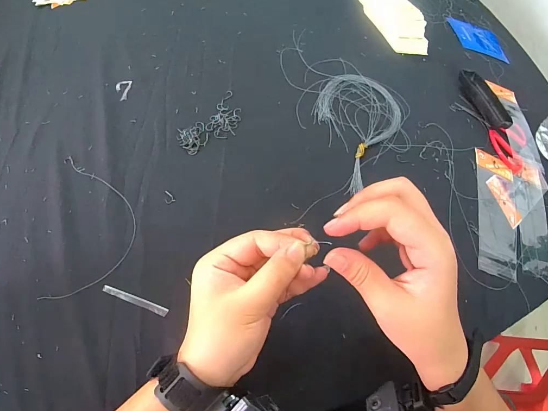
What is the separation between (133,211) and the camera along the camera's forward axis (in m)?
0.337

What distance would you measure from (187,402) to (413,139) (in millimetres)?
392

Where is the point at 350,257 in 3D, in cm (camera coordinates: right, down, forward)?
(5.0, 3.2, 20.9)

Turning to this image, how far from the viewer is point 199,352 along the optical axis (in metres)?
0.209

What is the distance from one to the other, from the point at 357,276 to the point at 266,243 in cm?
6.8

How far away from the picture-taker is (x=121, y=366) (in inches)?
10.72

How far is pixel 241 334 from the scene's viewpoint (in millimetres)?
206

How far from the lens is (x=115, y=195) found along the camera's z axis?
1.124 feet

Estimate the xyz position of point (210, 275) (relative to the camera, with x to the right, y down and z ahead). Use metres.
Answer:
(-0.044, 0.049, 0.228)

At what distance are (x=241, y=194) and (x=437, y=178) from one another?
0.248m

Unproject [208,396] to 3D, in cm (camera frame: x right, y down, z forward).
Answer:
(-4.1, 13.5, 20.3)

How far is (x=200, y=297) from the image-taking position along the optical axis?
22.6 centimetres

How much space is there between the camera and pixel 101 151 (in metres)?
0.365

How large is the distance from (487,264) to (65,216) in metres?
0.513

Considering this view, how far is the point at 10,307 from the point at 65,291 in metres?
0.084

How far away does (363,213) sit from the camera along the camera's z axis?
0.672 feet

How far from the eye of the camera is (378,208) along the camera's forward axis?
0.201 metres

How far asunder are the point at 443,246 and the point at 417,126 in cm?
27.4
